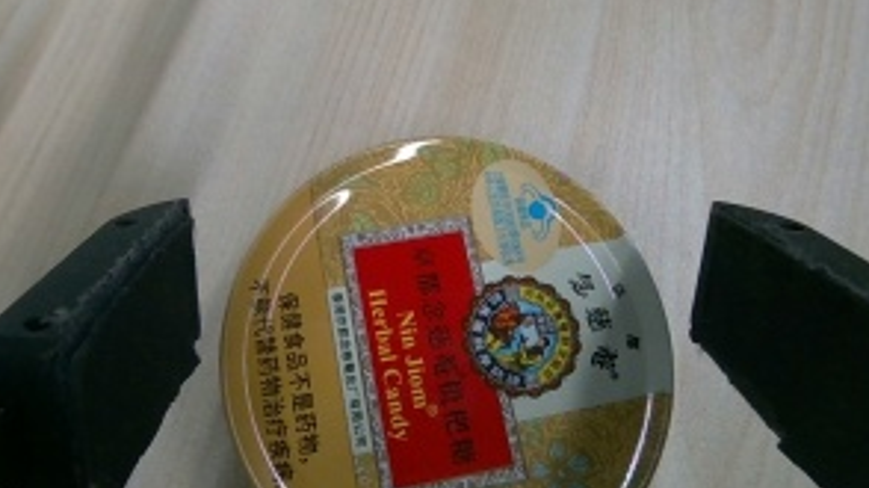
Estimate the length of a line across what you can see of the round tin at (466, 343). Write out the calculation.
Actual size ≈ 7.0 cm
Endpoints: (223, 343), (669, 343)
Size in pixels = 669 − 223 = 446 px
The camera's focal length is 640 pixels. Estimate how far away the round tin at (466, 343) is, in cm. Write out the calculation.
Distance from the camera = focal length × actual size / size in pixels = 640 × 7.0 / 446 = 10.0 cm
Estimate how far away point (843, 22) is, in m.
0.15
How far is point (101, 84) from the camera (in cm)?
13.5
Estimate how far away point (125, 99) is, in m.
0.14
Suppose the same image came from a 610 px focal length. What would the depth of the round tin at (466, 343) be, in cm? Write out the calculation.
Distance from the camera = focal length × actual size / size in pixels = 610 × 7.0 / 446 = 9.6 cm
